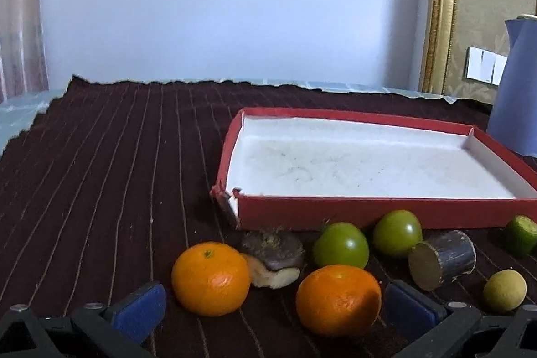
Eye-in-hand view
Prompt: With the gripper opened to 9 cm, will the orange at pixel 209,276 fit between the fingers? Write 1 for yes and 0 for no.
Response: 1

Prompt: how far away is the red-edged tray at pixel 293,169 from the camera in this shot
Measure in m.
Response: 0.330 m from the camera.

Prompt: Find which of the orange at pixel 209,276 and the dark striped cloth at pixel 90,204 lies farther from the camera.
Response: It's the dark striped cloth.

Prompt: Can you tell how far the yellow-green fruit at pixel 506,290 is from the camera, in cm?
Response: It's roughly 17.3 cm from the lens.

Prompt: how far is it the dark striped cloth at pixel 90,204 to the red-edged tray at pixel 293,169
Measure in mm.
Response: About 190 mm, straight-line.

